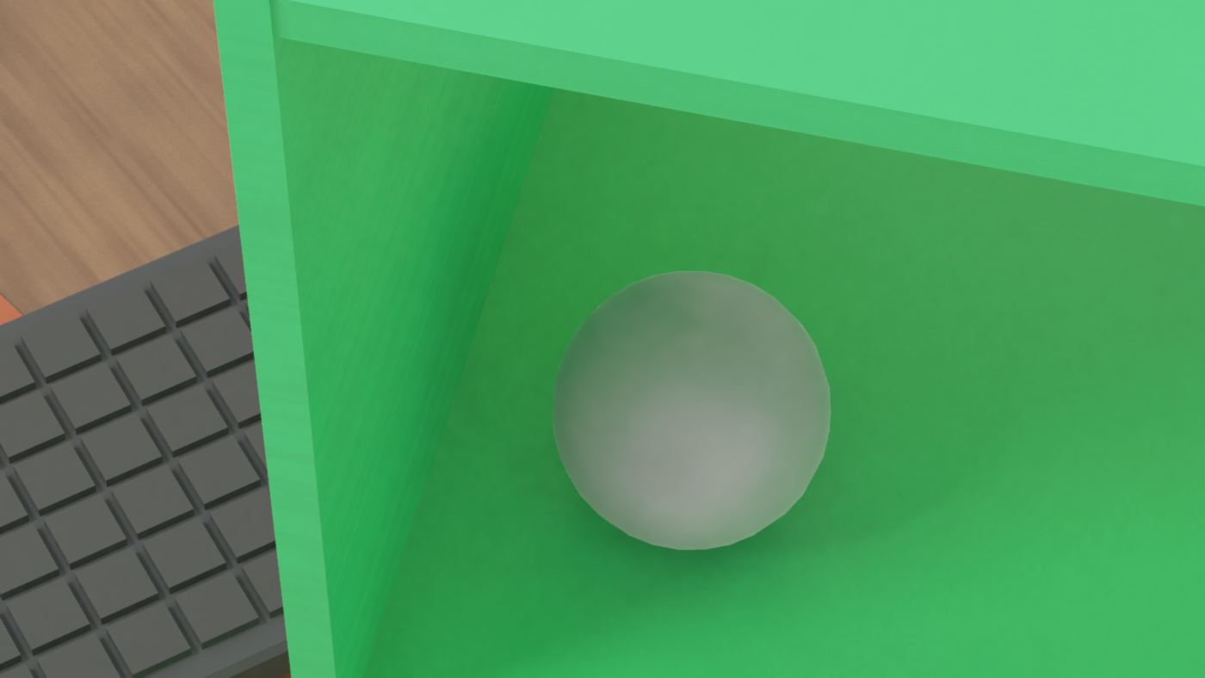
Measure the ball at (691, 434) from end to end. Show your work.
True size ≈ 4.2 cm
Endpoints: (691, 271), (691, 549)
Apparent size = 549 - 271 = 278 px
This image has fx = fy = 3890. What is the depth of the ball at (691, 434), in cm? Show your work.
Distance from the camera = focal length · true size / apparent size = 3890 · 4.2 / 278 = 58.8 cm
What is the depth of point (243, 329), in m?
1.03
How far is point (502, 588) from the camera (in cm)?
60.3
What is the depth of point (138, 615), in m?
0.98
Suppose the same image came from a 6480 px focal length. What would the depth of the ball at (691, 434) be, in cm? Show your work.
Distance from the camera = focal length · true size / apparent size = 6480 · 4.2 / 278 = 97.9 cm
